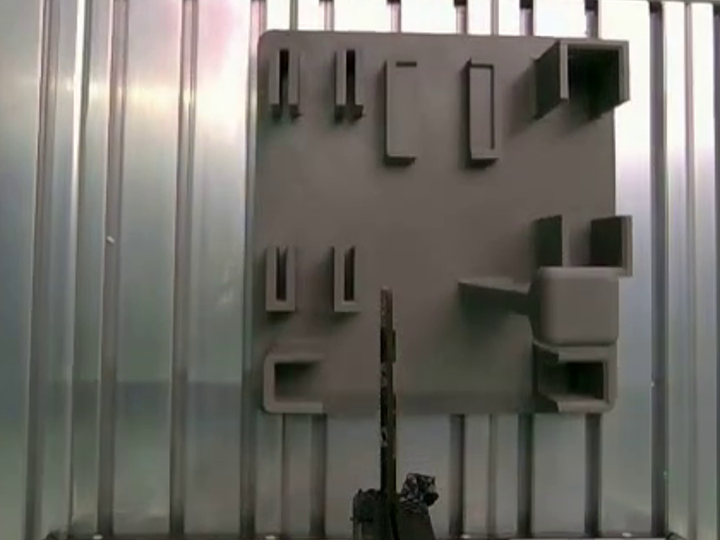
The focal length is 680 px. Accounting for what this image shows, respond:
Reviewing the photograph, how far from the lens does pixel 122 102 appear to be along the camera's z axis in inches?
14.97

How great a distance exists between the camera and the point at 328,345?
38.3 cm

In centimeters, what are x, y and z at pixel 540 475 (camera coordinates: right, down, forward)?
(10.4, 11.8, 39.7)

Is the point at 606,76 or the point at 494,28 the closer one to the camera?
the point at 606,76

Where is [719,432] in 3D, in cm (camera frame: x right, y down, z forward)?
(21.0, 9.5, 40.5)

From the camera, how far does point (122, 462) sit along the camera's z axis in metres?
0.381

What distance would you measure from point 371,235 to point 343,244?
0.016 meters

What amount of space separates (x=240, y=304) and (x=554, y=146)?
201 mm

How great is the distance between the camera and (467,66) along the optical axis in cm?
38.1

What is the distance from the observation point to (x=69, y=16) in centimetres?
37.7

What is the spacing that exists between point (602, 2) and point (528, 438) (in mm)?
261

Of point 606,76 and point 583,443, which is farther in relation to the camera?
point 583,443

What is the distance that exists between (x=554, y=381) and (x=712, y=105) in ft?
0.632

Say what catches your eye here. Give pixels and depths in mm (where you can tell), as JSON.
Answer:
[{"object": "ram", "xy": [386, 366]}, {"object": "plate", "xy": [434, 160], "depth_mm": 385}]

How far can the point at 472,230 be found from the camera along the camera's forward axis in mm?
387

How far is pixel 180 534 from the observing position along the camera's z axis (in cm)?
38.5

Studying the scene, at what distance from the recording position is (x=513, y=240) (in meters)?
0.388
